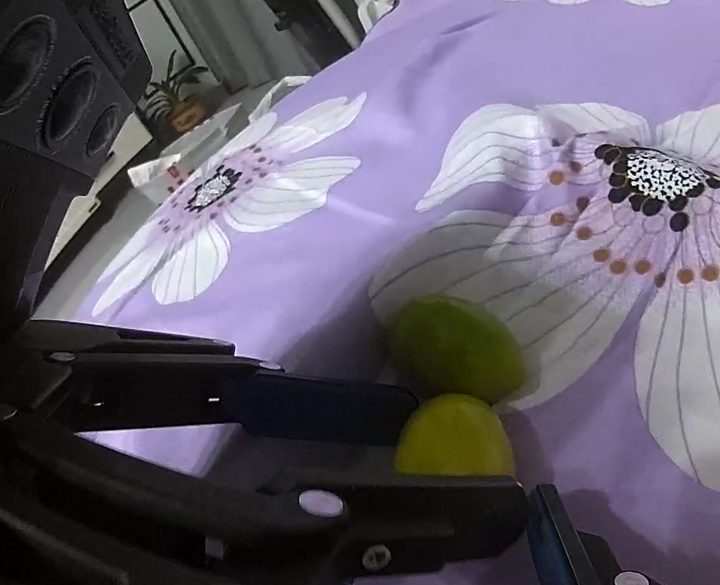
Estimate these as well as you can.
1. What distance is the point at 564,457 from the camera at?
I'd estimate 124 millimetres.
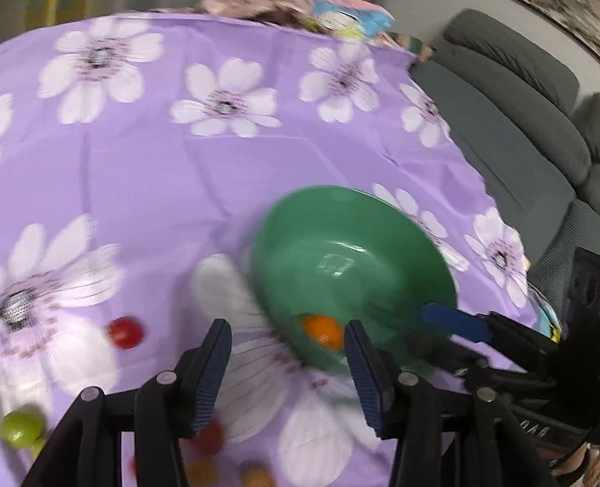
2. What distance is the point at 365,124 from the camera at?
I'd estimate 669 millimetres.
